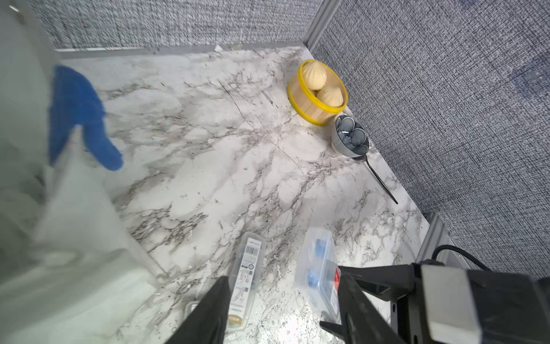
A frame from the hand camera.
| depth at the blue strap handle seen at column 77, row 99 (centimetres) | 10.1 |
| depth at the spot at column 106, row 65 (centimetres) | 32.4 |
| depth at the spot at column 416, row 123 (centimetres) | 59.6 |
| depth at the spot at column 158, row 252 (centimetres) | 26.6 |
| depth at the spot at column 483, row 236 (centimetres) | 58.2 |
